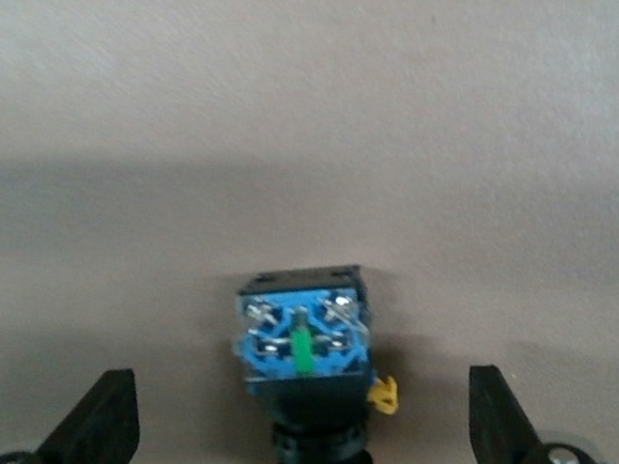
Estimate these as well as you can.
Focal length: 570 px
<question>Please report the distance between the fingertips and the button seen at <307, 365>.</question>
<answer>1.5 cm.</answer>
